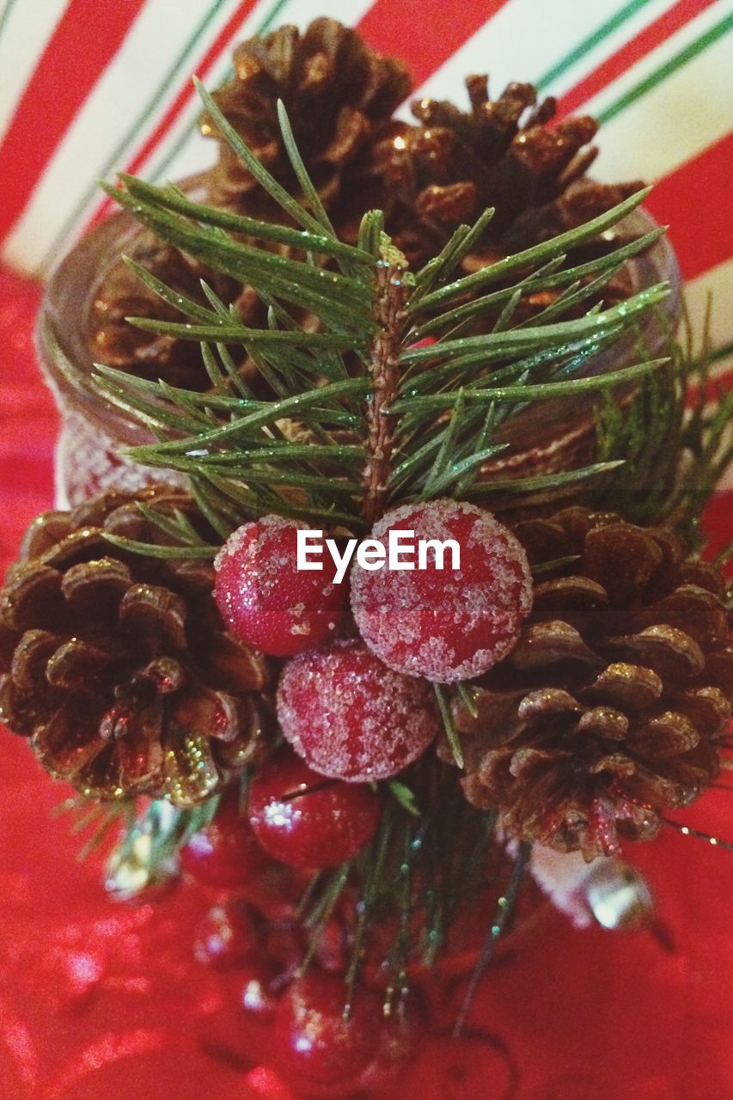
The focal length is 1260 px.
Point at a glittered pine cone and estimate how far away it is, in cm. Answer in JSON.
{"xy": [602, 688], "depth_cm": 15.2}
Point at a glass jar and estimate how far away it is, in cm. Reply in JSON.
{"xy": [117, 428], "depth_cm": 19.6}
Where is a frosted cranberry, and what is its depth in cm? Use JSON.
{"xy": [446, 595], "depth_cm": 14.3}
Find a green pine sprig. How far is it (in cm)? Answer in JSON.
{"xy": [364, 357], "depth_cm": 14.3}
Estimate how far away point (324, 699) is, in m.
0.156
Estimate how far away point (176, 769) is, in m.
0.163
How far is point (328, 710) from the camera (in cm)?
15.6
